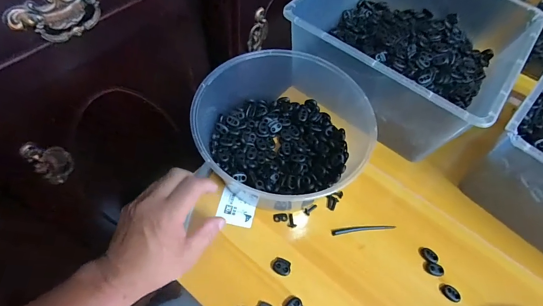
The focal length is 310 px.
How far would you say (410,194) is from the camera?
1.467ft

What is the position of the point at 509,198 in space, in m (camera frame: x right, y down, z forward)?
(0.310, 0.060, 0.407)

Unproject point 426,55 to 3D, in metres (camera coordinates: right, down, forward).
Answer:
(0.242, -0.152, 0.487)

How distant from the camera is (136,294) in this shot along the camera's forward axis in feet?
1.001

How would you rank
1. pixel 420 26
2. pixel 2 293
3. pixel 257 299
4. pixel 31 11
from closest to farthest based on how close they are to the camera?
pixel 31 11
pixel 257 299
pixel 2 293
pixel 420 26

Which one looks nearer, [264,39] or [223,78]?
[223,78]

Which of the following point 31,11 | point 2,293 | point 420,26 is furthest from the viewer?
point 420,26

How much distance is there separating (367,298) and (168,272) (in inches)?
9.35

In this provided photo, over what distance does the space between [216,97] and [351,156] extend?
0.203 metres

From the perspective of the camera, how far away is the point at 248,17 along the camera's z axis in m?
0.480

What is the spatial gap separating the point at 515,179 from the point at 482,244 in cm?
9.6

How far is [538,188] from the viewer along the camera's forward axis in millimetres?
377

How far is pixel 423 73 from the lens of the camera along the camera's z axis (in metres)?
0.471

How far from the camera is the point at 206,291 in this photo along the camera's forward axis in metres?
0.370

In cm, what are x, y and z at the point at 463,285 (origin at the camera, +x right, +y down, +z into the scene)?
(24.0, 16.6, 39.0)

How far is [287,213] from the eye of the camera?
0.424m

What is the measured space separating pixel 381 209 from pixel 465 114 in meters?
0.163

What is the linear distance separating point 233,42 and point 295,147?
0.195m

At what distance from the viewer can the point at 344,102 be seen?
0.451m

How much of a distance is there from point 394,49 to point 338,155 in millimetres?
216

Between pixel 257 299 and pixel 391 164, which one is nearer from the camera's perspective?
pixel 257 299

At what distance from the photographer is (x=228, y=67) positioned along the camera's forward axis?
0.436 m

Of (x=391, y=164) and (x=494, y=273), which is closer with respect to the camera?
(x=494, y=273)
